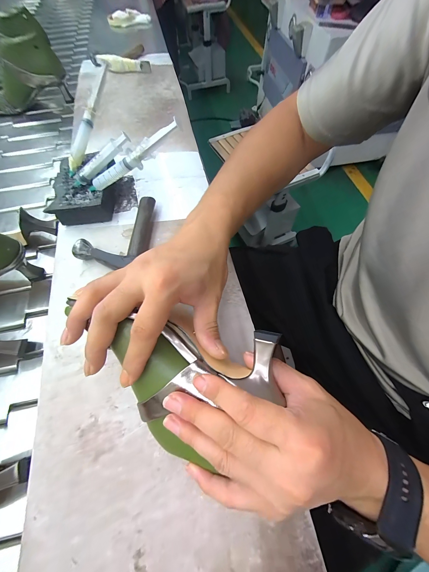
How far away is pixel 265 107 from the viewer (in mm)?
1568

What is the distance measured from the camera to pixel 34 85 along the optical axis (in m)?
0.564

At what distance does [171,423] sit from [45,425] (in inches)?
5.86

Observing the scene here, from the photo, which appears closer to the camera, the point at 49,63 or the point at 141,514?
the point at 141,514

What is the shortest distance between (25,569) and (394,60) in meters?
0.539

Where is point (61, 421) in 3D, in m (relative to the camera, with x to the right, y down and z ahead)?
(-0.158, 0.140, 0.222)

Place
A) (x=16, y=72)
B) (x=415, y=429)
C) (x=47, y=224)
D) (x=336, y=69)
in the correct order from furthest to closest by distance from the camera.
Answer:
1. (x=16, y=72)
2. (x=47, y=224)
3. (x=415, y=429)
4. (x=336, y=69)

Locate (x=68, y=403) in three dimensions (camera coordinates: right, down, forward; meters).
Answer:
(-0.156, 0.126, 0.229)

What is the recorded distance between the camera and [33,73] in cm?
56.2

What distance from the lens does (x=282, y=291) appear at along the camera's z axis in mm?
520

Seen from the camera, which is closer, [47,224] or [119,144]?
[119,144]

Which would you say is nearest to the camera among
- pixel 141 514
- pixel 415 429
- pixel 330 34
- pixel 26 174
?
pixel 141 514

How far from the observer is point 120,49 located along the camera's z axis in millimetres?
855

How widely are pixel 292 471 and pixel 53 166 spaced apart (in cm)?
68.2

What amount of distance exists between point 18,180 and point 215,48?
2.218 meters

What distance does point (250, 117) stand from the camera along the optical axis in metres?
1.590

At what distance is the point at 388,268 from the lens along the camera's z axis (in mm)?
227

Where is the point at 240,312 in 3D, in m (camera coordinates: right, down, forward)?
(0.033, 0.034, 0.276)

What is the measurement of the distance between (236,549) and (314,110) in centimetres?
44.5

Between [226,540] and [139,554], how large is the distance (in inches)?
2.89

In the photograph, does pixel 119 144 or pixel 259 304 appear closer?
pixel 119 144

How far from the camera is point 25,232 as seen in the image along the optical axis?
366 mm

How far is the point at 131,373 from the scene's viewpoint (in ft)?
0.567
